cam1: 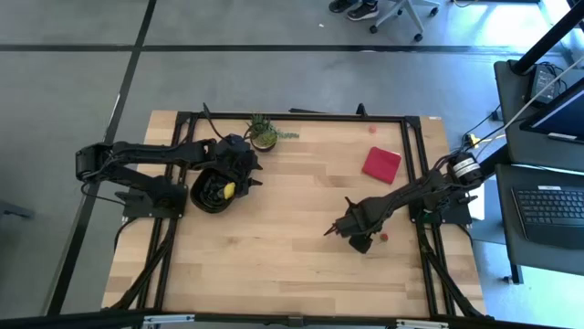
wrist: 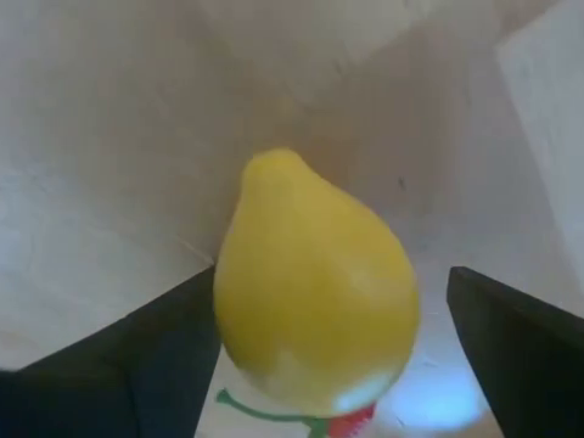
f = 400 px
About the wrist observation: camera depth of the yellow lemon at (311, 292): 72 mm
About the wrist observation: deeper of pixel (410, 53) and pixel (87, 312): Pixel (87, 312)
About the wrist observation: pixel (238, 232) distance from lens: 81 mm
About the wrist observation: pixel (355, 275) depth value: 73 mm
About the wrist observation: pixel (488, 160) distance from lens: 93 mm
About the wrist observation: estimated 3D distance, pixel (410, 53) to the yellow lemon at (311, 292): 52 mm
